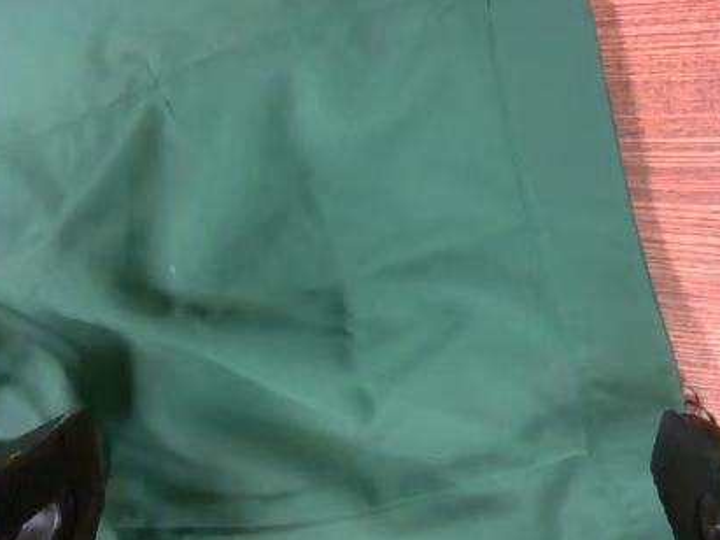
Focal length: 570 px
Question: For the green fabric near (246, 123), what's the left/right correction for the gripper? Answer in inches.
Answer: 3.1 inches to the left to line up with the green fabric.

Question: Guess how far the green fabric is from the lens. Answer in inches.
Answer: The green fabric sits about 11.6 inches away.

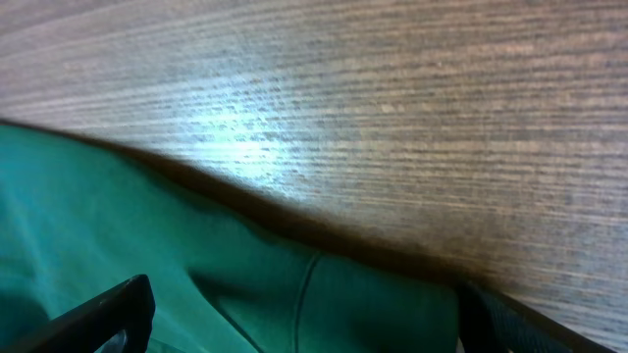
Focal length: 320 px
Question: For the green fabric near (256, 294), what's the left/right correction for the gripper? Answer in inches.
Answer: 0.8 inches to the left to line up with the green fabric.

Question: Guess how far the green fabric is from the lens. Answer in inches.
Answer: The green fabric sits about 4.5 inches away.

